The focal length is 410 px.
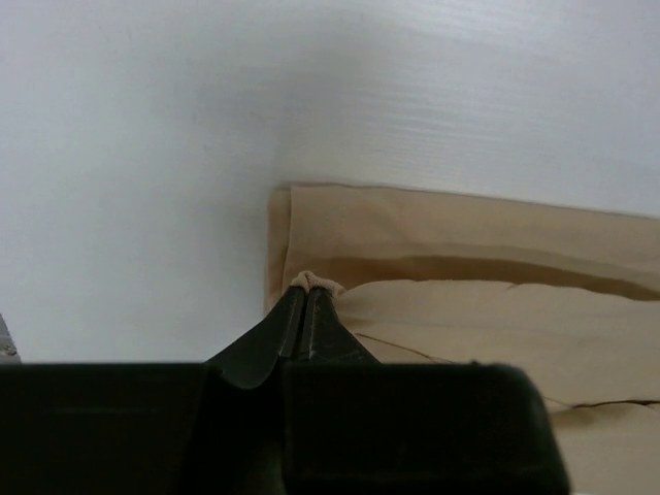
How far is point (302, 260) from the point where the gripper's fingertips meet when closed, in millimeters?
48

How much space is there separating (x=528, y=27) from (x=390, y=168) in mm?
69

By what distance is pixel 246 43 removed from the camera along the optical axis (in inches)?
5.86

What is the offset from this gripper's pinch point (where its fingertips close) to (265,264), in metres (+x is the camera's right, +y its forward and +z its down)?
(-0.023, 0.056, -0.010)

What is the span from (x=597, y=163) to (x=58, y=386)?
0.194 metres

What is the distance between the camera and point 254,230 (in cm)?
19.4

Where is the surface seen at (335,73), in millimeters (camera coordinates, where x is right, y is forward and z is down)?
(5, 152, -67)

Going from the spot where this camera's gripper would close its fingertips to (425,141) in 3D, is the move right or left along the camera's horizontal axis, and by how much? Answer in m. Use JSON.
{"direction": "right", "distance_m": 0.047}

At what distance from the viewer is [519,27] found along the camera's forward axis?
0.140 m

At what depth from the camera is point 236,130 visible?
16.7 centimetres

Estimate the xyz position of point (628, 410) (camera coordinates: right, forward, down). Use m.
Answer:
(0.184, 0.240, 0.096)

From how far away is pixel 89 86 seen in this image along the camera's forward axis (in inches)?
6.34

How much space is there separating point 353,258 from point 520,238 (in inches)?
3.01

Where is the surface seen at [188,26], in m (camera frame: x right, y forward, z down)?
(-0.049, 0.147, -0.082)

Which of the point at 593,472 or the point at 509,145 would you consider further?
the point at 593,472

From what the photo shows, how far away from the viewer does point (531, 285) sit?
187 mm

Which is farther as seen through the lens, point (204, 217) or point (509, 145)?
point (204, 217)

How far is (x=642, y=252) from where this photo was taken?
181 mm

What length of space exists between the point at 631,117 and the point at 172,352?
10.15 inches

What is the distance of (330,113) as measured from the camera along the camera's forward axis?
0.529 ft

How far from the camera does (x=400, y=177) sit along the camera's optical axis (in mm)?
174

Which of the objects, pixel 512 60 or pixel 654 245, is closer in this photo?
pixel 512 60

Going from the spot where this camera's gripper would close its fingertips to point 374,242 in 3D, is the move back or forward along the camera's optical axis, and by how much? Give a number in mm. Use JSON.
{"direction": "forward", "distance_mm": 40}

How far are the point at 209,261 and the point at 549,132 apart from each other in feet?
0.537

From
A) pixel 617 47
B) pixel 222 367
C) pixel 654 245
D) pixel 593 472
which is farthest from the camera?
pixel 593 472

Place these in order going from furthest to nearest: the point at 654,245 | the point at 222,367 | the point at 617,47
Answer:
1. the point at 654,245
2. the point at 617,47
3. the point at 222,367

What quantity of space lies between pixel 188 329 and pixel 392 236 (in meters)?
0.132
